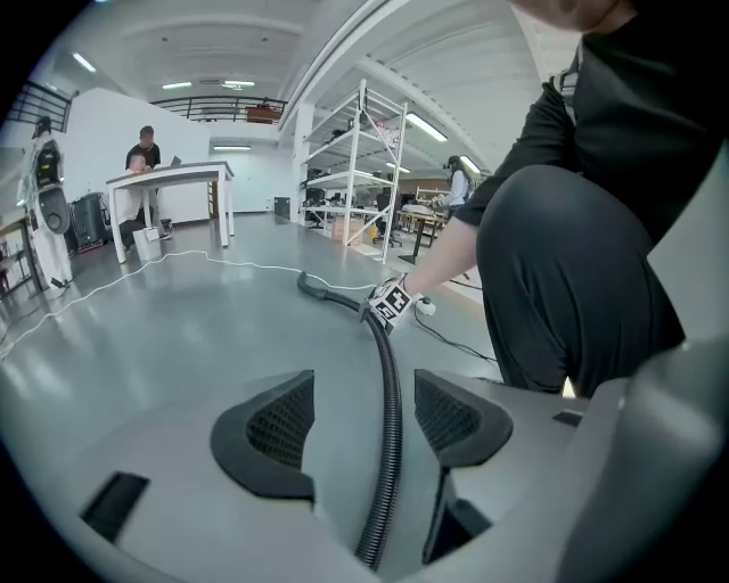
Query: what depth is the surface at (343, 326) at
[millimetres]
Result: ~593 mm
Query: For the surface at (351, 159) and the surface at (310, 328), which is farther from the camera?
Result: the surface at (351, 159)
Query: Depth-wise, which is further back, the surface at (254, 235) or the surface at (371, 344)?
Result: the surface at (254, 235)
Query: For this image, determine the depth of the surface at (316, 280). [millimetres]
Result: ~885 mm
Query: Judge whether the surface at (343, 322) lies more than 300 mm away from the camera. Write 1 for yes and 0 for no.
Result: 1
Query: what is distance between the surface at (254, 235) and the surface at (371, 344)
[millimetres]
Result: ~2066 mm
